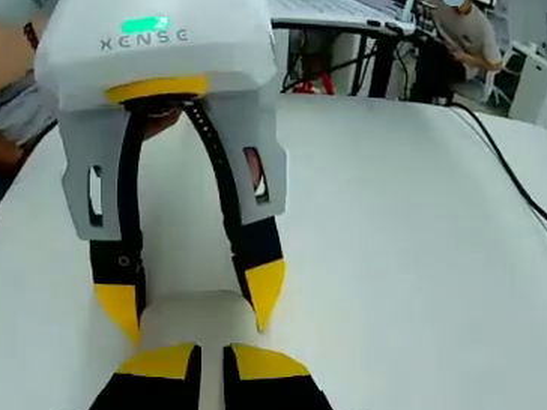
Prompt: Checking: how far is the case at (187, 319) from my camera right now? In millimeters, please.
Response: Looks like 143 mm.

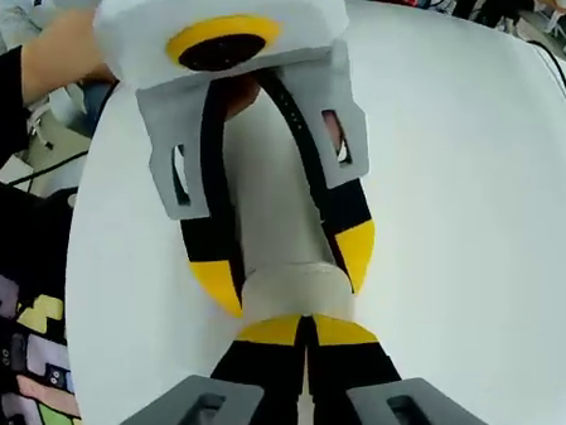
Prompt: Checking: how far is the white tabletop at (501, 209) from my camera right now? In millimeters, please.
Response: Looks like 158 mm.

